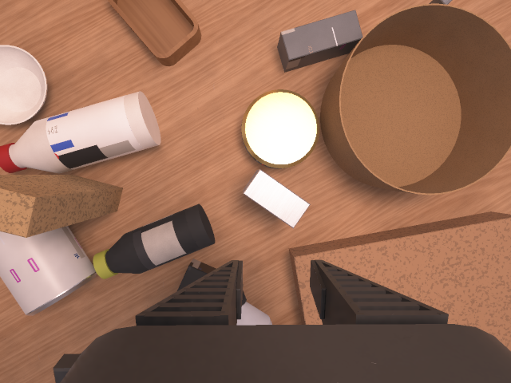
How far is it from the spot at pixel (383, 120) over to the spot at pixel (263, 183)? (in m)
0.18 m
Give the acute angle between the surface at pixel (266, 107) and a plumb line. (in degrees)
90 degrees
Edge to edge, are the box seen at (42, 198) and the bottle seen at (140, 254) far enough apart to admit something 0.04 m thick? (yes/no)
No
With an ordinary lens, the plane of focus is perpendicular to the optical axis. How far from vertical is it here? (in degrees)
87 degrees
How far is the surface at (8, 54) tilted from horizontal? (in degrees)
50 degrees
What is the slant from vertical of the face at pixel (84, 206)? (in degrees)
0 degrees
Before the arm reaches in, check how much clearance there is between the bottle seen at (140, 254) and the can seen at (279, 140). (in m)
0.08 m
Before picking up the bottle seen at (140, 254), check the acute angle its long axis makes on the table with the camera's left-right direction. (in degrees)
22 degrees
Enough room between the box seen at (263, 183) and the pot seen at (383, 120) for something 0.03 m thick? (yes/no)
Yes
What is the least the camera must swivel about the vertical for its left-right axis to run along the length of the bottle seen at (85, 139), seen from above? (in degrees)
16 degrees
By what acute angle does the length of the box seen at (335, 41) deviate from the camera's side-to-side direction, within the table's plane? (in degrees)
17 degrees
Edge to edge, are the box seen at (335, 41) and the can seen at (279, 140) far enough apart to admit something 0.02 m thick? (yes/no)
Yes
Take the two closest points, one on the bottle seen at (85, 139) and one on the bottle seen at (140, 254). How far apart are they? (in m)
0.08 m
